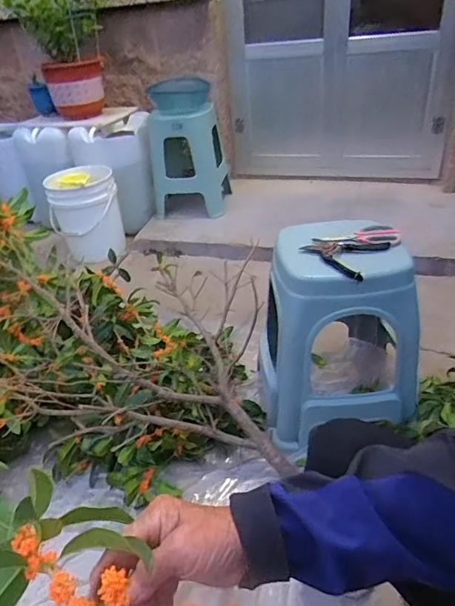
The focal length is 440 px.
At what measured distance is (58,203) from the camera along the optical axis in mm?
2048

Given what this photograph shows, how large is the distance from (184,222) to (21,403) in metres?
1.387

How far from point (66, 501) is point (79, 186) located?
134.7 cm

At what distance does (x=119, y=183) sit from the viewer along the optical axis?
215.1 cm

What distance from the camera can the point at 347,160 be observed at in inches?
97.39

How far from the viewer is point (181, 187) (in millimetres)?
2262

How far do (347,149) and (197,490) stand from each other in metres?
2.035

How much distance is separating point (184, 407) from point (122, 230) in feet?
4.263

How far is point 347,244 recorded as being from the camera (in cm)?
98.2

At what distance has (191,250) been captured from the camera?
81.62 inches

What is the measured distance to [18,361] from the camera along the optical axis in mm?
1071

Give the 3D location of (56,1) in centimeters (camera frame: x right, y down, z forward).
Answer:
(-84.5, -149.4, 218.3)

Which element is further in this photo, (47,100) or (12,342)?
(47,100)

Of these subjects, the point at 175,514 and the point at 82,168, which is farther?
the point at 82,168

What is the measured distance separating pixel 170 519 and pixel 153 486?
0.747m

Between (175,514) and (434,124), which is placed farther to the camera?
(434,124)

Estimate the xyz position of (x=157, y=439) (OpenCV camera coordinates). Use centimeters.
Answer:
(-17.0, 33.2, 107.0)

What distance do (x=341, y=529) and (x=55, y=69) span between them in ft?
8.222

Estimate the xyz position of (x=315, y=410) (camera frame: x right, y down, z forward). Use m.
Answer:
(0.204, 0.249, 1.025)

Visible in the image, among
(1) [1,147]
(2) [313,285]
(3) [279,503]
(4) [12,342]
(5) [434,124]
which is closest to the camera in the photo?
(3) [279,503]

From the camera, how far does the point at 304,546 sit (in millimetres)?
356

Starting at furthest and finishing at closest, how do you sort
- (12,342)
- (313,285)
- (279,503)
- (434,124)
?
(434,124), (12,342), (313,285), (279,503)

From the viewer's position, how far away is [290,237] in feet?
3.358
